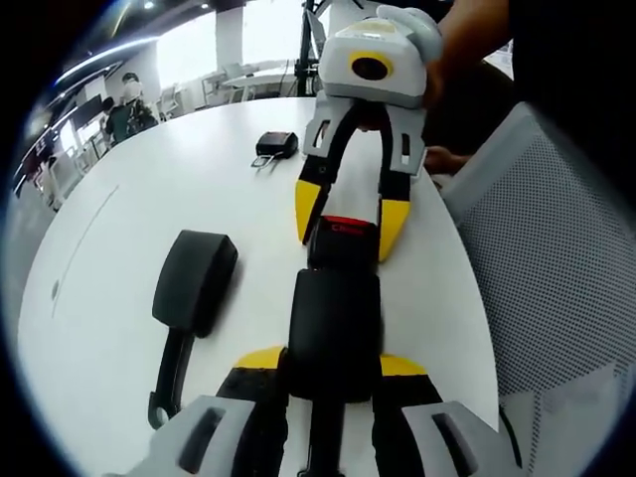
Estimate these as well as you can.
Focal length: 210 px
| lens-to-point (x=203, y=337) distance | 12.1 centimetres |
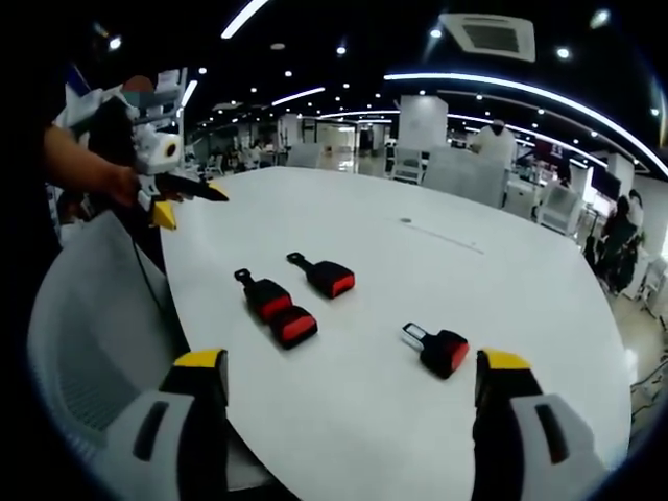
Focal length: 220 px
| lens-to-point (x=253, y=216) distance | 64.7 centimetres |
